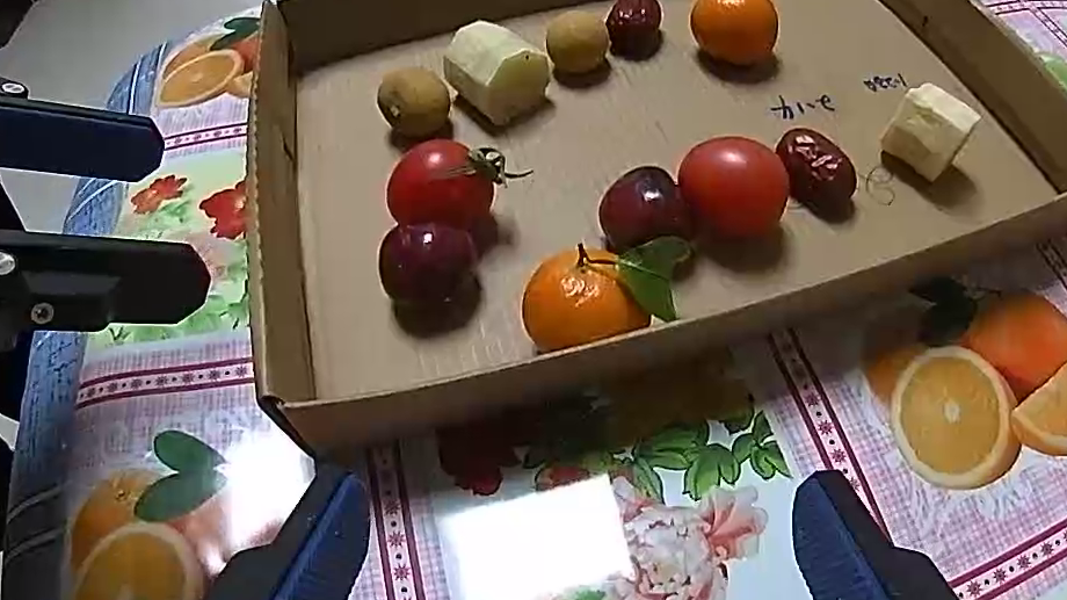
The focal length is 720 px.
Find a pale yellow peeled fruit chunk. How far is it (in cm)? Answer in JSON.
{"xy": [496, 70], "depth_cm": 25.0}
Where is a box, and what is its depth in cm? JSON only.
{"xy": [877, 23], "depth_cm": 31.3}
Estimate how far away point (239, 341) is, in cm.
21.6
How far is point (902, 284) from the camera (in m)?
0.210
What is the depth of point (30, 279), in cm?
10.5
